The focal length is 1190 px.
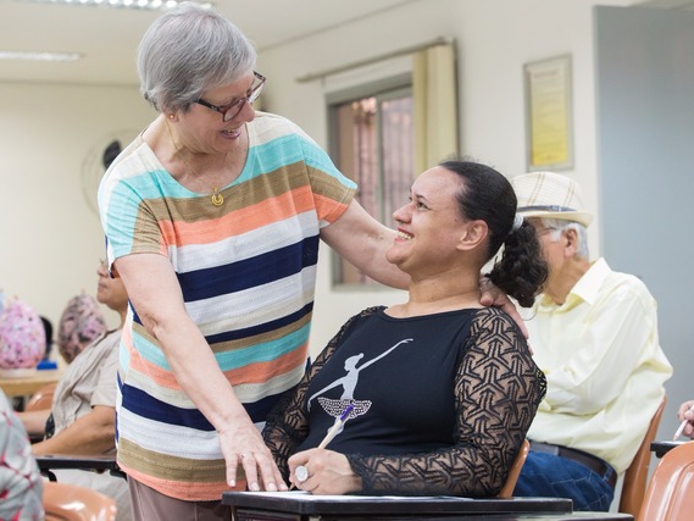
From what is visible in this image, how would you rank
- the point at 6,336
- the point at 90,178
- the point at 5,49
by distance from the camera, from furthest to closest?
the point at 90,178
the point at 5,49
the point at 6,336

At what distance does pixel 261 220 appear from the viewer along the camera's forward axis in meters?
2.14

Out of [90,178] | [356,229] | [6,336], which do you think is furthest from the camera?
[90,178]

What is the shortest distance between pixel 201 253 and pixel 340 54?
5.93m

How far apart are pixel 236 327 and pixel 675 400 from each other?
348 cm

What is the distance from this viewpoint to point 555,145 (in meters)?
5.91

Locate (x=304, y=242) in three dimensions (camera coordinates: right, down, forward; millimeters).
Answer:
(-80, -34, 2216)

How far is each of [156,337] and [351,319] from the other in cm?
49

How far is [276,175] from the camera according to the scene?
7.15 feet

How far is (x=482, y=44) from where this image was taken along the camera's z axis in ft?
21.3

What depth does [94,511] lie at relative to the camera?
208cm

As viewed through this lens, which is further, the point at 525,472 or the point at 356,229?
the point at 525,472

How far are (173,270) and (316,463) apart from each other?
17.0 inches

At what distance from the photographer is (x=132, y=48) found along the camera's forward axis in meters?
8.45

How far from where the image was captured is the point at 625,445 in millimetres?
3040

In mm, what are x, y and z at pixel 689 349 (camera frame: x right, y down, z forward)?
(1526, 396, 5270)

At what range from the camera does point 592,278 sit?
130 inches

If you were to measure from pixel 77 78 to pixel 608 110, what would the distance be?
18.1ft

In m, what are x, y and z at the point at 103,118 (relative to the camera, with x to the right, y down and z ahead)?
(-2.03, -1.18, 9.93)

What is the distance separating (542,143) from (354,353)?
13.2 ft

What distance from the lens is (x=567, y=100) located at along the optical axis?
582cm

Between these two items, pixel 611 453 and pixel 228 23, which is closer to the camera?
pixel 228 23

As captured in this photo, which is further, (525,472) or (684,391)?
(684,391)
